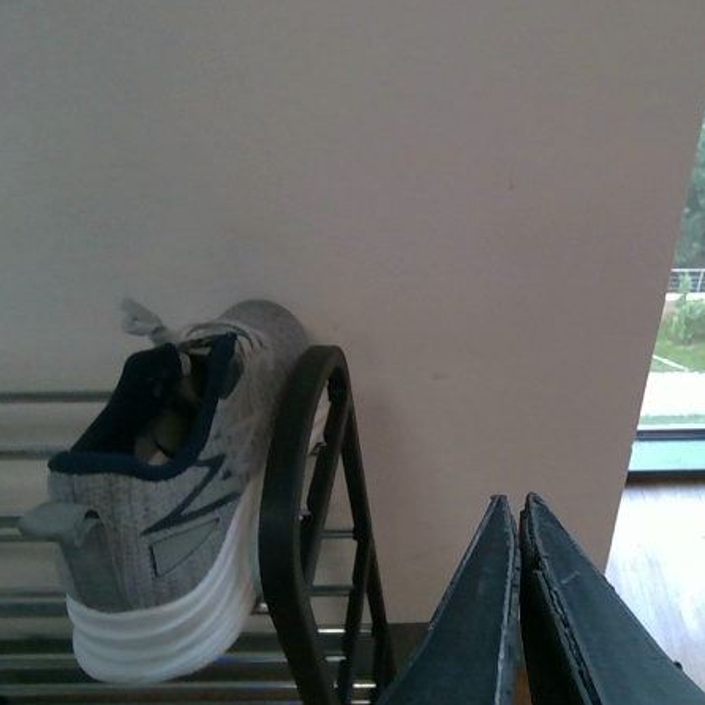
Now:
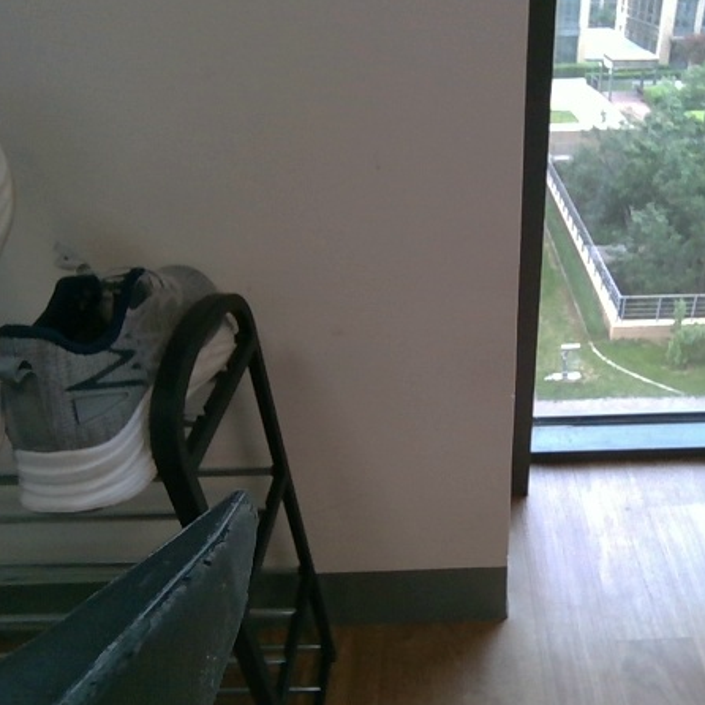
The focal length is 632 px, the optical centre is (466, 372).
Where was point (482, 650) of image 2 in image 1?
hidden
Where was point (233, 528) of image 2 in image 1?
on the gripper
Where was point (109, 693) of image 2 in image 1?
on the gripper
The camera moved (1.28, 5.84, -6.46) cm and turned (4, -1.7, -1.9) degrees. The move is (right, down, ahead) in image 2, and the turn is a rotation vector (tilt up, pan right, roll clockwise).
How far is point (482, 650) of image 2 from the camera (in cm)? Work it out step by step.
Same point in image 1: hidden, so can't triangulate
Depth ≈ 85.1 cm
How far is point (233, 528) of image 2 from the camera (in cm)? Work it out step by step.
Same point in image 1: it moves with the camera, so can't triangulate
Depth ≈ 8.9 cm
